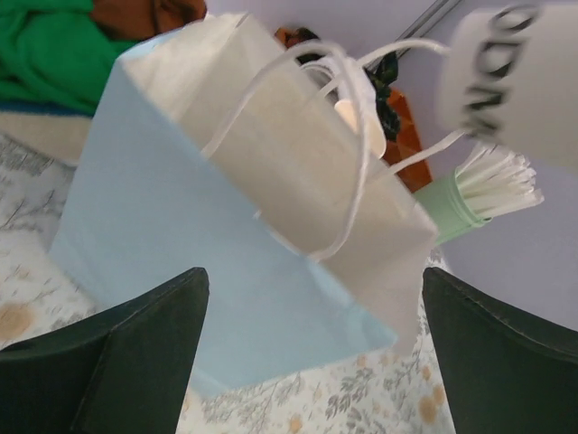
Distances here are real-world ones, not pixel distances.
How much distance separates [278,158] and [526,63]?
0.17 metres

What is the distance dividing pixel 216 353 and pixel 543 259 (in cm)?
66.8

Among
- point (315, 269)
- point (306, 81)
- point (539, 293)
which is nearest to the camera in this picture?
point (315, 269)

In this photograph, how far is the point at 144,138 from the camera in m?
0.21

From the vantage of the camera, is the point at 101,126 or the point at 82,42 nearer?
the point at 101,126

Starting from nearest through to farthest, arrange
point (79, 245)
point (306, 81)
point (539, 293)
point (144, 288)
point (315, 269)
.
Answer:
point (315, 269), point (306, 81), point (144, 288), point (79, 245), point (539, 293)

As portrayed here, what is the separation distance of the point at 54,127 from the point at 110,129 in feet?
0.80

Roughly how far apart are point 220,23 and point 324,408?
0.43 metres

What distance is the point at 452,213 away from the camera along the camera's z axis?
60.9 centimetres

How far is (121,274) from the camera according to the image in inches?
12.30

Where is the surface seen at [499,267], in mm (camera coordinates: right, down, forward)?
(434, 103, 760)

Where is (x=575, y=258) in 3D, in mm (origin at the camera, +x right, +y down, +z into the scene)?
(522, 75, 657)

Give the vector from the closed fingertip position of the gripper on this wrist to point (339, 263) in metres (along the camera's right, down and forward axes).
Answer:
(0.032, 0.019, 0.179)

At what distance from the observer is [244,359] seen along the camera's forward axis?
0.29 metres

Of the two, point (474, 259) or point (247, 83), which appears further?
point (474, 259)

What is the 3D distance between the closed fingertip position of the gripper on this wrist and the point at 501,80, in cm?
11.8

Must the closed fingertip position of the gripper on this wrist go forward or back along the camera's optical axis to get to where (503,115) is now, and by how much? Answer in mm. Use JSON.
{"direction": "forward", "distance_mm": 22}

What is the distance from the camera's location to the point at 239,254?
22.3cm

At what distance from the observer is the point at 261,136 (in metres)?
0.28

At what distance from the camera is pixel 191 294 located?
0.423ft

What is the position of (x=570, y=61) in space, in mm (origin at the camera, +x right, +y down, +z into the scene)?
(114, -63, 148)

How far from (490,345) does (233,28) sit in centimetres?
25.7

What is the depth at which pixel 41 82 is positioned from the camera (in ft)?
1.24

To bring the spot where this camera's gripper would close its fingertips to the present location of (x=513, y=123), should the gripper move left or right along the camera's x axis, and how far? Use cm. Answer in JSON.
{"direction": "right", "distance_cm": 9.2}

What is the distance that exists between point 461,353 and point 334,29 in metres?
0.76

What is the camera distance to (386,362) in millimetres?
560

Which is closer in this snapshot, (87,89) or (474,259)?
(87,89)
